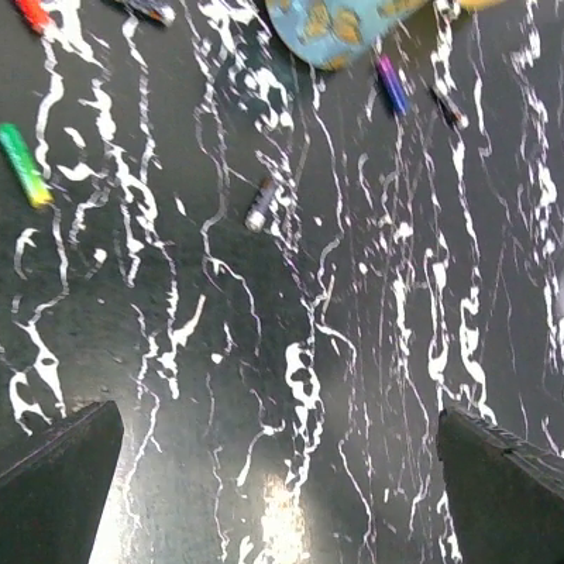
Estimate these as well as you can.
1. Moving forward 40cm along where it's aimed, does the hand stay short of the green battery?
no
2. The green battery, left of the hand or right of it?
Left!
